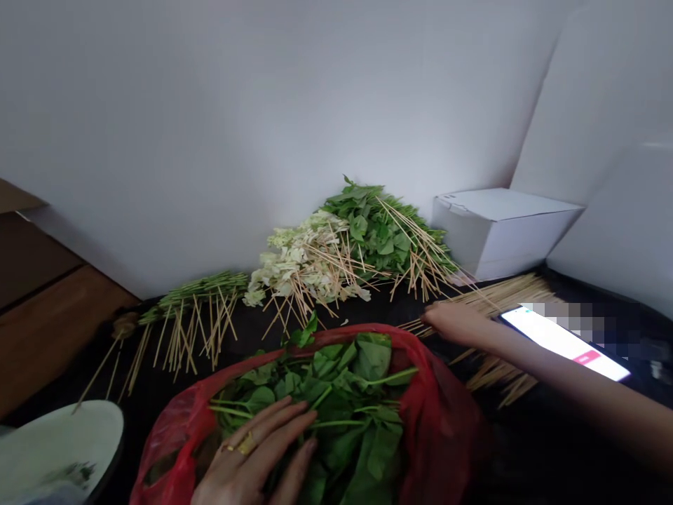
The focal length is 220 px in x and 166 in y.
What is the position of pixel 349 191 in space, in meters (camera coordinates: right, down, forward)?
(0.032, -0.193, 0.530)

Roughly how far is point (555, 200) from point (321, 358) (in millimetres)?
615

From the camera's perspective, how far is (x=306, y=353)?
352mm

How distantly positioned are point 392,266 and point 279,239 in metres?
0.300

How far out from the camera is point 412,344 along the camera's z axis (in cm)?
28.2

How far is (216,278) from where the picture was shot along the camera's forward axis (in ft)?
1.919

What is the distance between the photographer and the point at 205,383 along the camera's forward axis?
0.919 ft

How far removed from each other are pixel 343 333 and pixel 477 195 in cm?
54.9

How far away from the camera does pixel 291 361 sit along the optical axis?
0.349m

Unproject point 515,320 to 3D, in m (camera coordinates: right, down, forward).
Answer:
(0.324, 0.162, 0.371)

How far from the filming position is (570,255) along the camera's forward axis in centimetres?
42.9

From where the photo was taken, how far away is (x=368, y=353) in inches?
12.43

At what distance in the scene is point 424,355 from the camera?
0.266m

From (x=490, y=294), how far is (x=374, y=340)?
33.4cm

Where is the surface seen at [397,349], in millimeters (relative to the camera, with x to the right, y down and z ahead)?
(91, 190, 313)

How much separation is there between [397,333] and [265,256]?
416mm

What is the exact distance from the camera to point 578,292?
0.401 m

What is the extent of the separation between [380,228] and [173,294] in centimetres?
55.6

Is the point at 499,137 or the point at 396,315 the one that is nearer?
the point at 396,315
